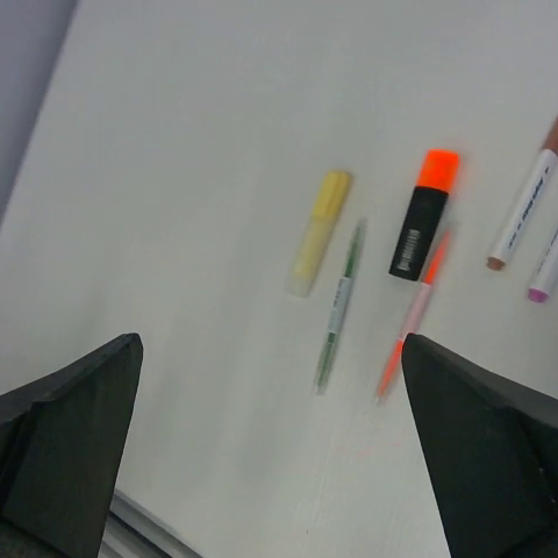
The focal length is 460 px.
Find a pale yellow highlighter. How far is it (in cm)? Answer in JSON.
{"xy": [319, 233], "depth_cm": 40.3}
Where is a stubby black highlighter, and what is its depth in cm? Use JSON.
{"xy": [417, 238], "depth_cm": 35.3}
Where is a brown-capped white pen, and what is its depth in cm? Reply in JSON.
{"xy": [527, 195], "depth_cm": 32.5}
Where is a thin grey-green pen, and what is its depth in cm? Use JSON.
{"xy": [336, 305], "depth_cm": 38.5}
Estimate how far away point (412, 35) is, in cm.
40.7
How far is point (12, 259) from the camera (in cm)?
66.3
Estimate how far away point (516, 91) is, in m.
0.351
